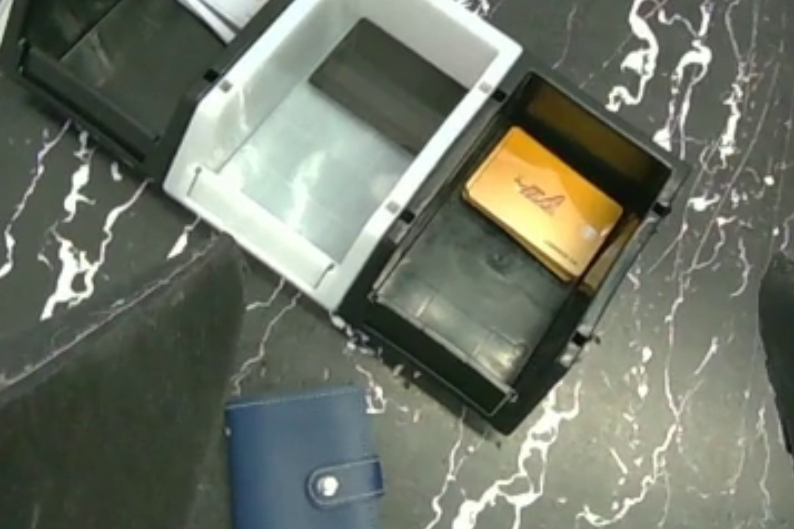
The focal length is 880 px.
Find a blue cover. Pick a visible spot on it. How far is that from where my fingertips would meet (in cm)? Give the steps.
Where the fingertips would meet: at (498, 264), depth ≈ 14.9 cm
Blue cover: at (305, 467), depth ≈ 46.9 cm
Ahead = object depth - fingertip depth = 46.9 - 14.9 = 32.0 cm
Right of the fingertips ≈ -10.8 cm
Down from the fingertips ≈ 15.1 cm
Straight-line distance = √(ahead² + right² + down²) = √(32.0² + (-10.8)² + 15.1²) = 37.0 cm
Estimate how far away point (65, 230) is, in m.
0.51
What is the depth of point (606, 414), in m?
0.53
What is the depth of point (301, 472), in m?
0.47
